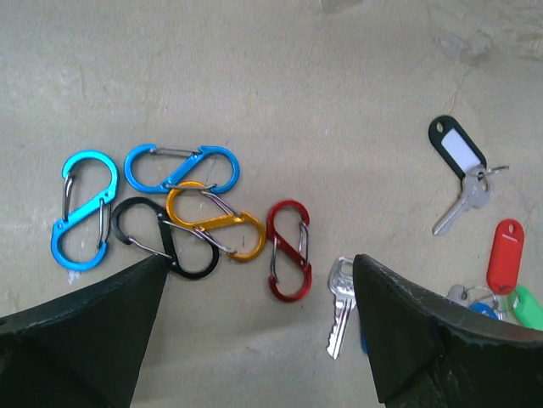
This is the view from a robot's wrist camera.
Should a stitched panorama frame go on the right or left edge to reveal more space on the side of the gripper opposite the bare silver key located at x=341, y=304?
left
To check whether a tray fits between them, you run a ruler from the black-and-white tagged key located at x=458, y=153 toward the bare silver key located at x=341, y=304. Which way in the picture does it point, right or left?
left
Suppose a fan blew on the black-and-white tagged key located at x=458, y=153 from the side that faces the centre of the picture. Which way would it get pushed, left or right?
right
